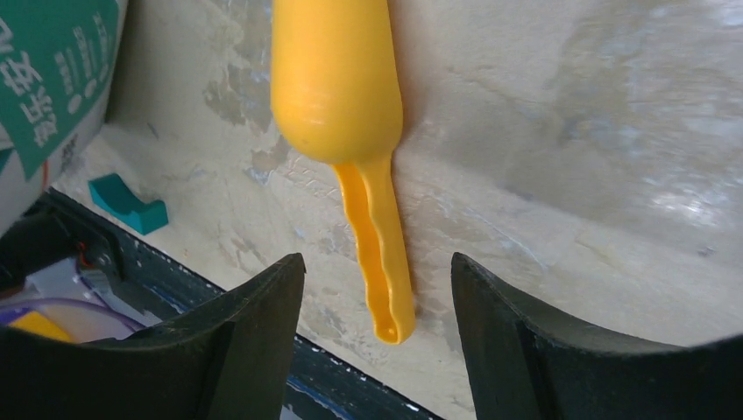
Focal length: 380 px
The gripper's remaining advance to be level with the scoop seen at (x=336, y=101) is 5.9 centimeters.
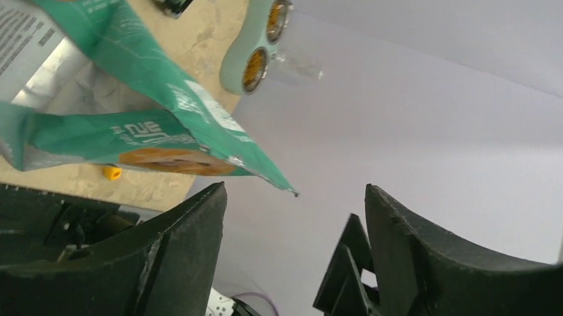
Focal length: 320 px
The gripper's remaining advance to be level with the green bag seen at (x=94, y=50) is 11.8 centimeters.
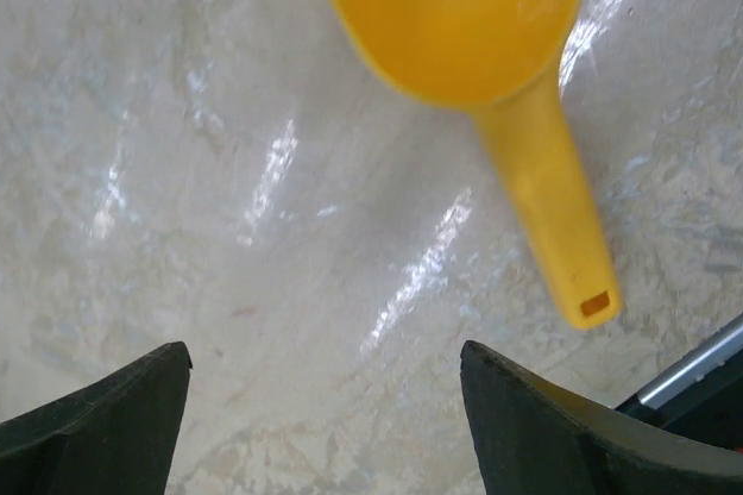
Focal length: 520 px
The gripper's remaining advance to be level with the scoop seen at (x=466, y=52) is 5.4 centimeters.
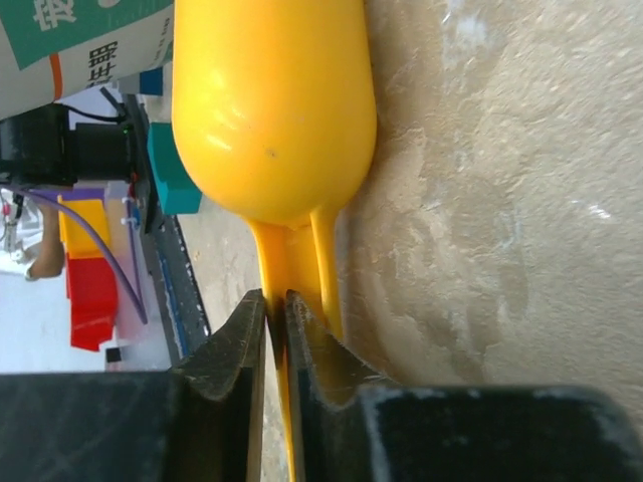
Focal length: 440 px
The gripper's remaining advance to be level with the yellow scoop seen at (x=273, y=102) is 2.1 centimeters.
